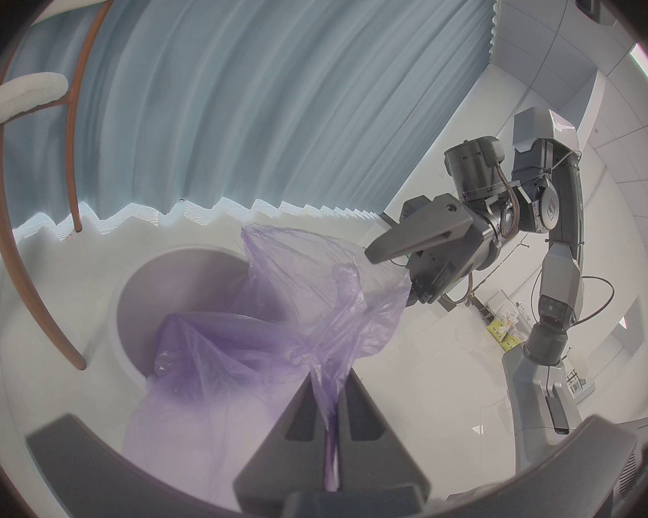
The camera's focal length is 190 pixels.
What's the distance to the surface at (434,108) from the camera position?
around 1337 millimeters
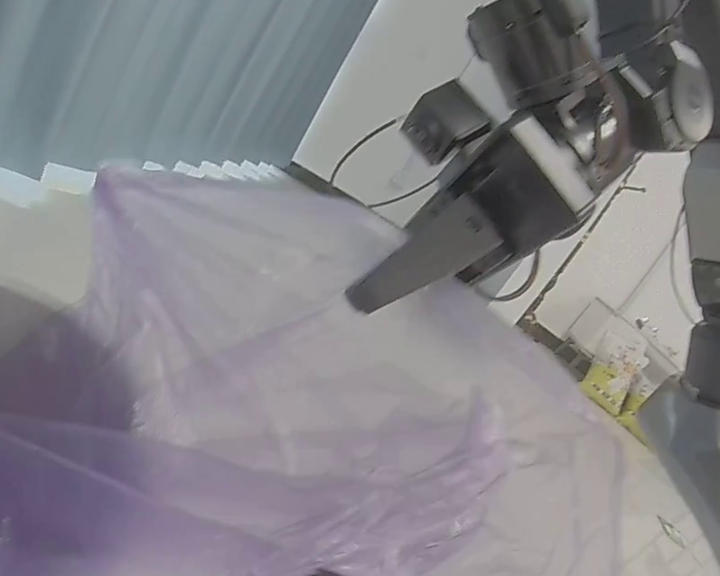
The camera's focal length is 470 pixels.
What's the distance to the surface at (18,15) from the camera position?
around 552 millimeters
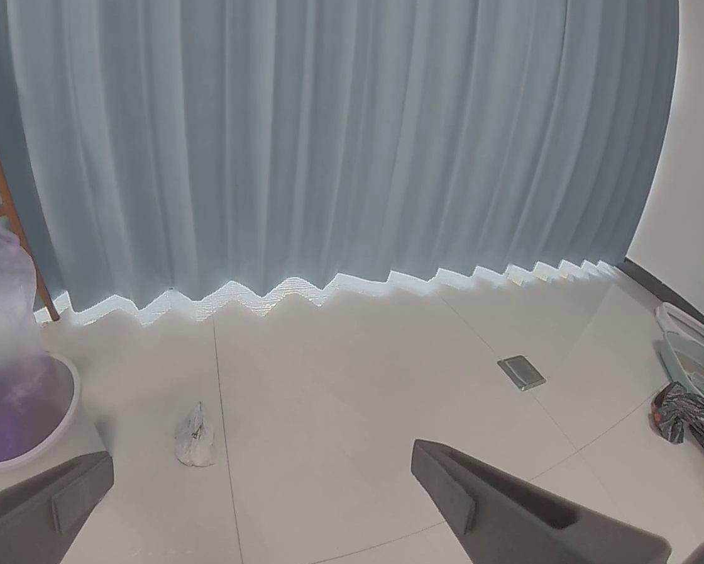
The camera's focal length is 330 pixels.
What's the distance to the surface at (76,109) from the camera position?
around 570 millimeters
